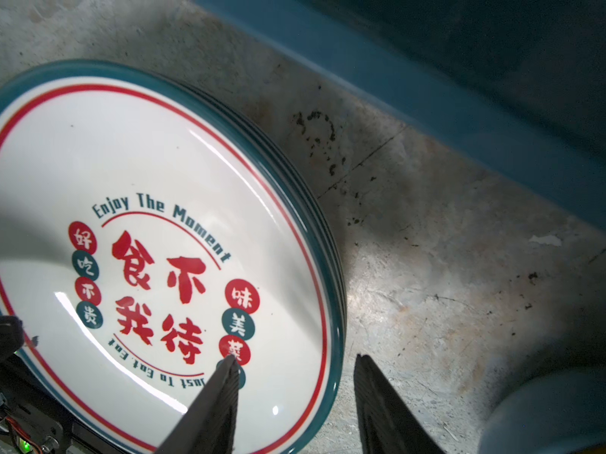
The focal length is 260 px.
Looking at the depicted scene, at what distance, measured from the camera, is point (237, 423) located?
0.468 ft

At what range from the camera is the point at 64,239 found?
0.448 feet

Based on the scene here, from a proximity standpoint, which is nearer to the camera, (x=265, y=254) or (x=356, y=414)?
(x=265, y=254)

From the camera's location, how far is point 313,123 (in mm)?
117

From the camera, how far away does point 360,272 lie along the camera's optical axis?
0.134 meters

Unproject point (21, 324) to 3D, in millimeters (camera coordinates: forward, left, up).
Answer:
(121, 138, -45)

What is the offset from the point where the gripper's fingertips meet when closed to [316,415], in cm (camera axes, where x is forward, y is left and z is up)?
(2.3, -1.0, -3.1)

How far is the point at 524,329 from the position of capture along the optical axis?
125mm

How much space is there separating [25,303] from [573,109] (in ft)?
0.908

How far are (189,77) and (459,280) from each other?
159mm

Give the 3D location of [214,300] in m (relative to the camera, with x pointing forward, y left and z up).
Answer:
(0.129, 0.045, -0.035)

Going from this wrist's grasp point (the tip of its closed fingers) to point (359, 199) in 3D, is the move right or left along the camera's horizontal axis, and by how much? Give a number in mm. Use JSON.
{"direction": "right", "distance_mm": 31}

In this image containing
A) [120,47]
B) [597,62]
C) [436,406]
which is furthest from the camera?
[436,406]

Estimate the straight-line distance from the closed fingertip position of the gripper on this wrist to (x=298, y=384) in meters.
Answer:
0.034

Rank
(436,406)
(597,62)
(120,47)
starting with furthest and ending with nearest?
(436,406) → (120,47) → (597,62)

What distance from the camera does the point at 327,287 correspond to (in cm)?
9.6

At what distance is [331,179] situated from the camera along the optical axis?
122 mm

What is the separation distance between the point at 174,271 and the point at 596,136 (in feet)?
0.594

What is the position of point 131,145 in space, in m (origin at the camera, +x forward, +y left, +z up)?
(0.105, 0.072, 0.032)

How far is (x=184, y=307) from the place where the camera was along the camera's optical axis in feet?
0.441

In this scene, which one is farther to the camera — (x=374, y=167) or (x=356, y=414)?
(x=356, y=414)

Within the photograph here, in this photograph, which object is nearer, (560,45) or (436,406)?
(560,45)

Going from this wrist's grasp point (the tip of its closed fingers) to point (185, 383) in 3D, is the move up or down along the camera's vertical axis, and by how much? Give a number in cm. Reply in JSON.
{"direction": "down", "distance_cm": 3.9}

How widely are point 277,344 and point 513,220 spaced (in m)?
0.117

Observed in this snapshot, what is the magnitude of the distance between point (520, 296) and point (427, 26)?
0.116m

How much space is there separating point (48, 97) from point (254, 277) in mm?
106

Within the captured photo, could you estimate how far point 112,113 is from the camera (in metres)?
0.096
